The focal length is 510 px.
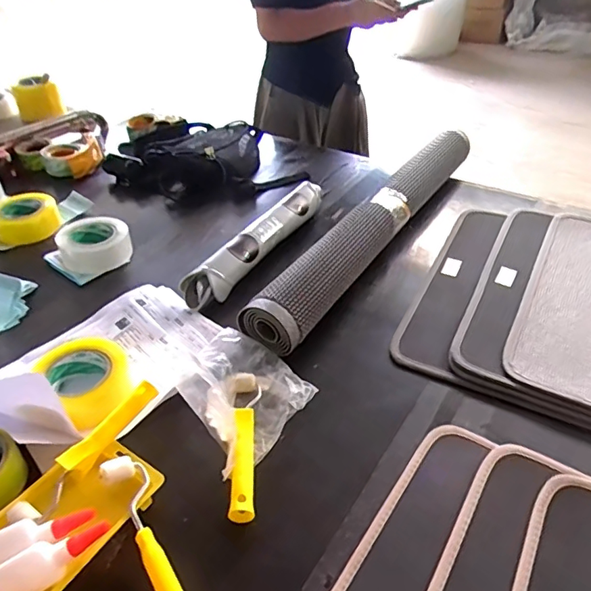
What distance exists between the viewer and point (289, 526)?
1.794 ft

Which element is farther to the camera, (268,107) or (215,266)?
(268,107)

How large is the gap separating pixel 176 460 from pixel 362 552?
0.24 meters

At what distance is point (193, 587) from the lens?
1.619ft

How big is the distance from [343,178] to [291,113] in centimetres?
33.6

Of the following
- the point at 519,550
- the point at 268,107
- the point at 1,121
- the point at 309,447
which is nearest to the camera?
the point at 519,550

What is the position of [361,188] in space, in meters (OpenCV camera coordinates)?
(0.138, -0.224, 1.065)

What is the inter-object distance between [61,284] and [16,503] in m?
0.34

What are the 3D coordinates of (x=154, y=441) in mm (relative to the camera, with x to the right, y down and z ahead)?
(-175, 181, 634)

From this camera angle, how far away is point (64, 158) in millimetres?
929

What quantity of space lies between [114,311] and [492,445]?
53.1 centimetres

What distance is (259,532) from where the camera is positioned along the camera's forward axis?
1.775 feet

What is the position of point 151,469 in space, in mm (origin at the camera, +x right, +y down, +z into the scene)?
(-156, 188, 550)

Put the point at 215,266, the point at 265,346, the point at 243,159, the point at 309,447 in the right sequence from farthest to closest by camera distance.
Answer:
the point at 243,159 > the point at 215,266 > the point at 265,346 > the point at 309,447

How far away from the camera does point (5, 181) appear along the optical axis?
84.3 cm

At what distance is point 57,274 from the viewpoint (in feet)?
2.54

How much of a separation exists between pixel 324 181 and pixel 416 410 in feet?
1.89

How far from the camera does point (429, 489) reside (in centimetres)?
57.5

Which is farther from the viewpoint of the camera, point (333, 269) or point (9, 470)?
point (333, 269)

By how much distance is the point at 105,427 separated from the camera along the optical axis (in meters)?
0.56

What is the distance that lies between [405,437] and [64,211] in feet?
2.15

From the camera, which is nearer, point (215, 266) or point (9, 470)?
point (9, 470)

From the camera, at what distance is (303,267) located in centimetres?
78.8
